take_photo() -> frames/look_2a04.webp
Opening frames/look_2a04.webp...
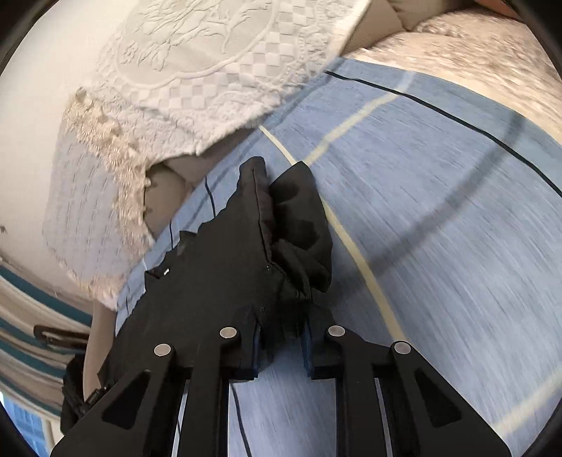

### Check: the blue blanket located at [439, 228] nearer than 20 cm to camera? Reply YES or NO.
YES

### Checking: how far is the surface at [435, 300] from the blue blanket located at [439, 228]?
~4.9 cm

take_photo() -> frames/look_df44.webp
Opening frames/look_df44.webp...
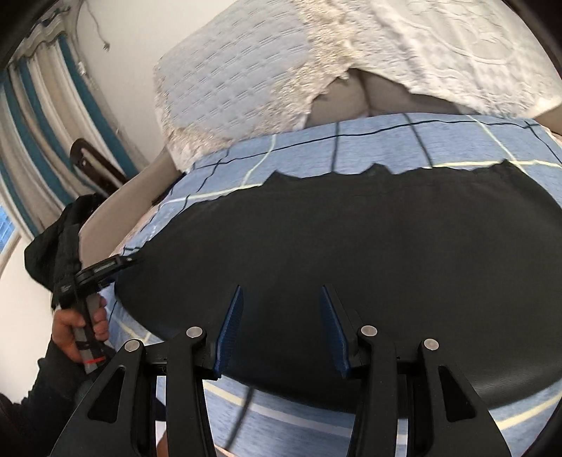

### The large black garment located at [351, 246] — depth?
~19.5 cm

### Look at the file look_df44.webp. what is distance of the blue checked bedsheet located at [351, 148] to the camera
~36.4 cm

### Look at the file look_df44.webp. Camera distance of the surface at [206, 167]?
~59.3 cm

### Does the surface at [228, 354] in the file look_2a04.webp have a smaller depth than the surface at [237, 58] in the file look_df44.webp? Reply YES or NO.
YES

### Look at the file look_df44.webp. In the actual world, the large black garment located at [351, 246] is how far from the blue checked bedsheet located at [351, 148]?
~25.0 cm

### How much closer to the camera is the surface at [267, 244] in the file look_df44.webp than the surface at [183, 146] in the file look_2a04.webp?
18.1 cm

